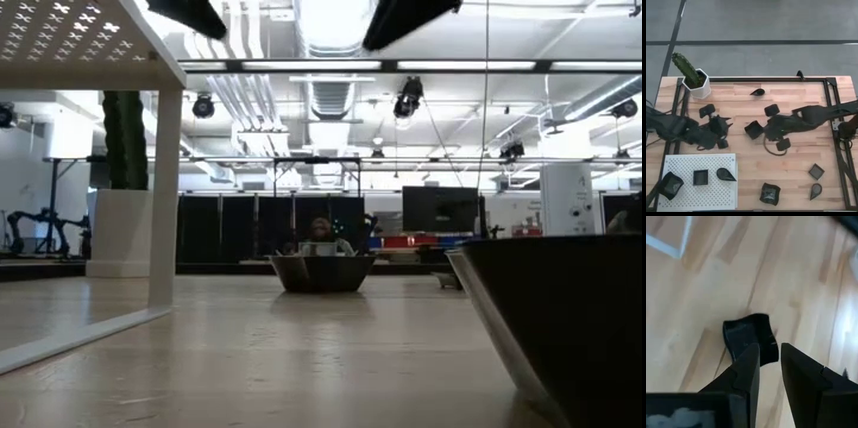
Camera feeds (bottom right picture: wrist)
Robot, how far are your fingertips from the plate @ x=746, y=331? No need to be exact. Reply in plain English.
From the fingertips, the distance to the plate @ x=746, y=331 comes to 19cm.
